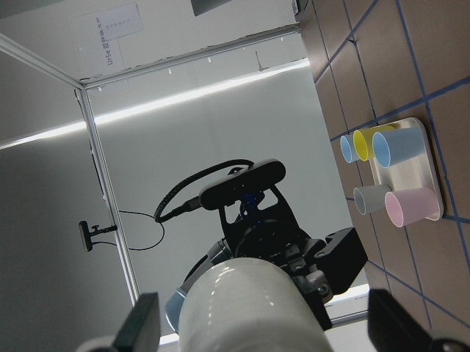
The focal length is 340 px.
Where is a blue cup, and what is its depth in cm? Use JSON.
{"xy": [395, 146], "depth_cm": 66.7}
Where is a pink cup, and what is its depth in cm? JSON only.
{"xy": [408, 205], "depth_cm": 68.2}
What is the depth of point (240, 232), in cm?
33.2
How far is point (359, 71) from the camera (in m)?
0.909
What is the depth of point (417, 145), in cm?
67.2
